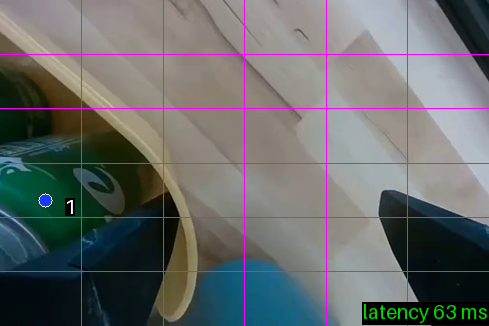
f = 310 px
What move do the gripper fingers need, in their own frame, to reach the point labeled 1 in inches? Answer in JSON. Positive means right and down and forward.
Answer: {"right_in": -3.0, "down_in": -0.4, "forward_in": -0.6}
